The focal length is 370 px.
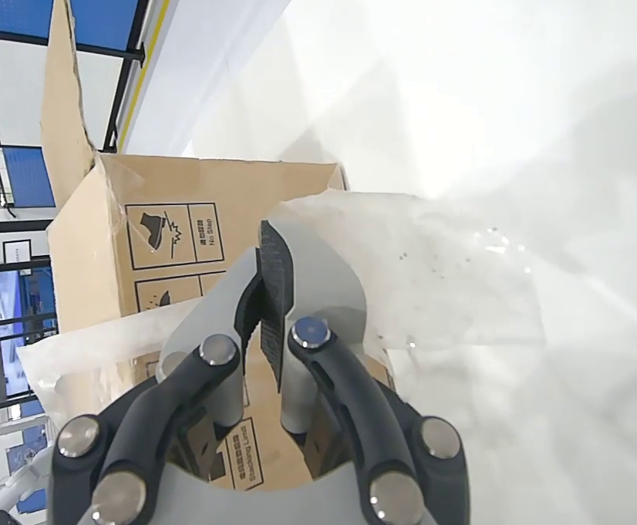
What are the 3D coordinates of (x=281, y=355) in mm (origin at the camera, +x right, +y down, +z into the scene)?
(-11, 26, 103)

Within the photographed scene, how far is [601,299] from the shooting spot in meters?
0.155

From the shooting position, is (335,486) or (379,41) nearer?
(335,486)

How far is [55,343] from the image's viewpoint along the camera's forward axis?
0.139 metres

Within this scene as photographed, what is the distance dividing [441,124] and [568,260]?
0.087m

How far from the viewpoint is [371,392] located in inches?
3.08

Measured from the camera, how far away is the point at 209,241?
0.180m

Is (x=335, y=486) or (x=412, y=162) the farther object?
(x=412, y=162)

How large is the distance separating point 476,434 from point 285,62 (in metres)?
0.285

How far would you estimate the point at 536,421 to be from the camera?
185 mm

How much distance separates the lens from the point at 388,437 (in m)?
0.070

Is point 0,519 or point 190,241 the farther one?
point 0,519

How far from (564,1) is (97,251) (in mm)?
230

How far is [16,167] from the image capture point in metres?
2.432

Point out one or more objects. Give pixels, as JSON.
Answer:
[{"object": "clear bag", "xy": [448, 274]}]

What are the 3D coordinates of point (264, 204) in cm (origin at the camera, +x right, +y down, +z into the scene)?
(-3.0, -2.9, 20.1)

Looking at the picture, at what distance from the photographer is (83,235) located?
179 millimetres

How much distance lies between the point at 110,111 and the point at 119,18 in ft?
2.386
